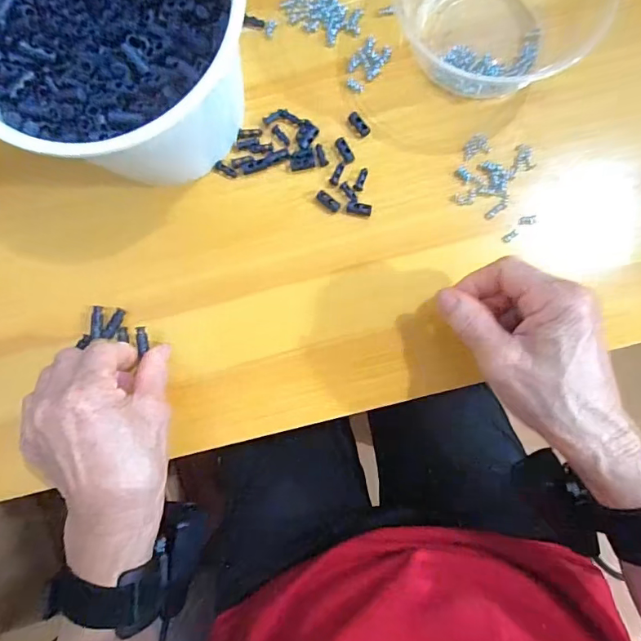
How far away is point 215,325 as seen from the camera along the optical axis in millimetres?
348

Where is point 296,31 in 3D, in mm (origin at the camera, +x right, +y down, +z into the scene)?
(-19, -219, 359)

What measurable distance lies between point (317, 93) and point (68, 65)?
16.5 centimetres

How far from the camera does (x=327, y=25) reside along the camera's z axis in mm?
354

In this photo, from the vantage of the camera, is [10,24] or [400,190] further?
[400,190]

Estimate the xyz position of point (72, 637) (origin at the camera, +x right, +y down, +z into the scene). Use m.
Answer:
(-0.139, 0.177, 0.263)

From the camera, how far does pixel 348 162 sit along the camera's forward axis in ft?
1.133

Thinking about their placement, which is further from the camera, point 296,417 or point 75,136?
point 296,417

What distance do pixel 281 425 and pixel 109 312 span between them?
0.495ft

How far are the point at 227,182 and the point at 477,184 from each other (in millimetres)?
182

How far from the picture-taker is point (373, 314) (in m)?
0.343

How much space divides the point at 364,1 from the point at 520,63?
12.4 centimetres

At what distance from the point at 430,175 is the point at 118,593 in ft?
1.089

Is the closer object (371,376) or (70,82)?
(70,82)

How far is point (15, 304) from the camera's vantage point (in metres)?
0.361

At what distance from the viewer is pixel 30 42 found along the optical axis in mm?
270

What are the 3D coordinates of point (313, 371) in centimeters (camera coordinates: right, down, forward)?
(-0.5, 3.7, 34.3)

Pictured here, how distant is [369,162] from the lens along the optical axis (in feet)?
1.132

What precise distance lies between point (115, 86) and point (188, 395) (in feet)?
0.649

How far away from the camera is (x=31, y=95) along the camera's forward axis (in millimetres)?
266

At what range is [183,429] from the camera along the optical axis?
1.072ft
